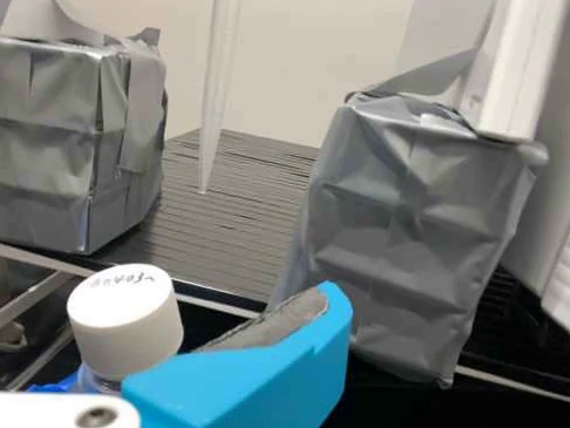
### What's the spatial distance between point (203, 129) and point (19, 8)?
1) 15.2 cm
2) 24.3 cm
1

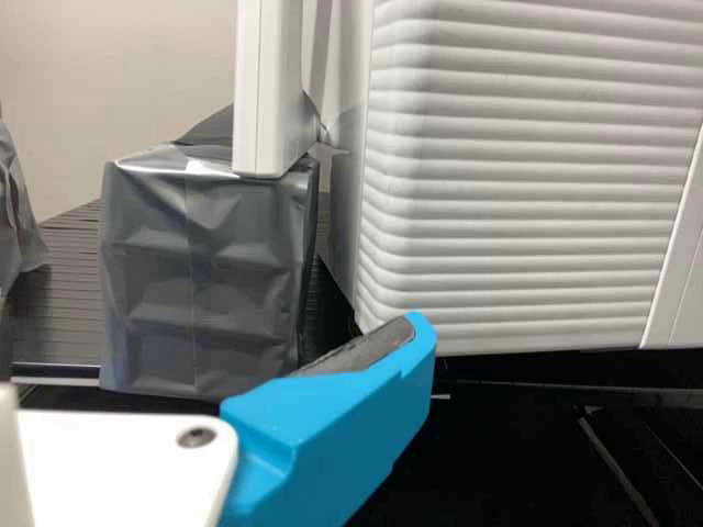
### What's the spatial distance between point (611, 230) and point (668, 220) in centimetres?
2.4 cm.

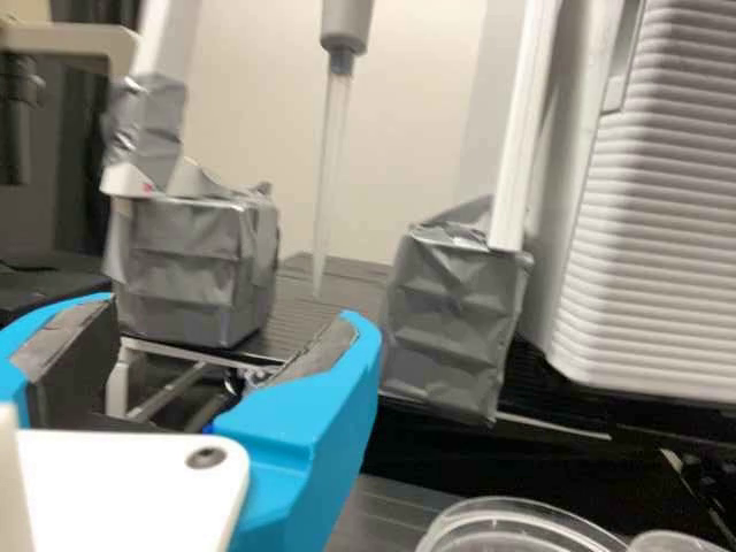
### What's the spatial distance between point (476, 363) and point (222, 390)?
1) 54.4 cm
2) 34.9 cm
2

